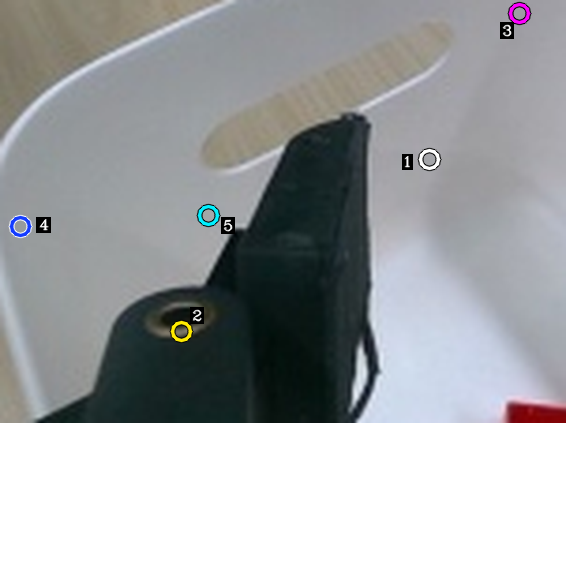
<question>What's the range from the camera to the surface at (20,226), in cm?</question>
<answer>18.3 centimetres</answer>
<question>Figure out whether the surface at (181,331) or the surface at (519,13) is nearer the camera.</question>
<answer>the surface at (181,331)</answer>
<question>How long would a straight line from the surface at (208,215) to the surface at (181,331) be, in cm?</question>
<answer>18.0 centimetres</answer>
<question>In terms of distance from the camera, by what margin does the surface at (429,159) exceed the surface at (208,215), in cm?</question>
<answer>4.0 centimetres</answer>
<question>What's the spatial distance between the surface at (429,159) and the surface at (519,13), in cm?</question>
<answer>6.7 centimetres</answer>
